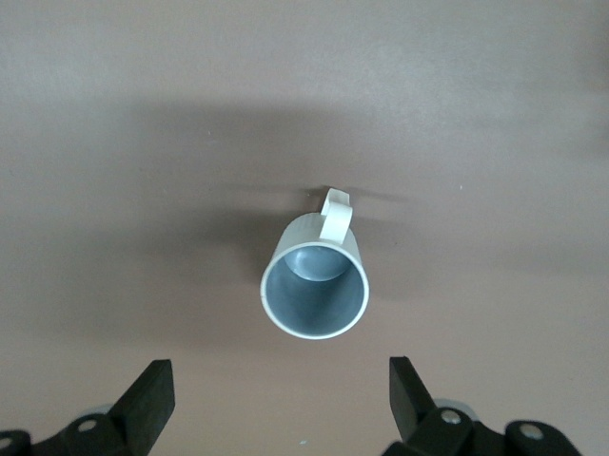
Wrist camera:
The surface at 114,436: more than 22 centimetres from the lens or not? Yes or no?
No.
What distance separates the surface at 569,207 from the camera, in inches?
13.1 inches from the camera.
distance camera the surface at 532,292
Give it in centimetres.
It's 36.4 centimetres away.
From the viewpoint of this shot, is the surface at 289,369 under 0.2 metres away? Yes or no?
No.
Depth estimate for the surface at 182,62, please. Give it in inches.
The camera is 12.5 inches from the surface at 182,62.
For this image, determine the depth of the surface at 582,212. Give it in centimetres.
About 33.4 centimetres from the camera.
